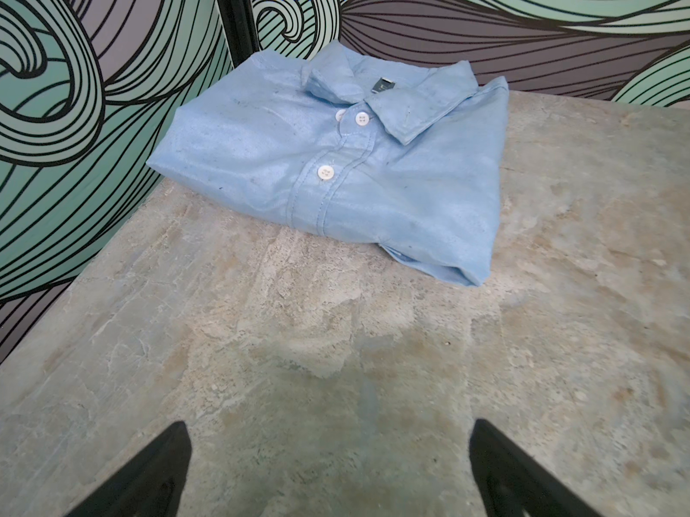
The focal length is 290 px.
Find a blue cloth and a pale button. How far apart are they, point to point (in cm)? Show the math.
Blue cloth: pixel (250, 146), depth ≈ 22.7 cm
Pale button: pixel (324, 171), depth ≈ 20.5 cm
Difference in the image plane ≈ 6.4 cm
Depth difference = 22.7 - 20.5 = 2.2 cm
Total distance = √(difference in the image plane² + depth difference²) = √(6.4² + 2.2²) = 6.8 cm
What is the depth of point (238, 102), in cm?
25.1
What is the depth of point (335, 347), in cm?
17.4
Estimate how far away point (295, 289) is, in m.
0.197
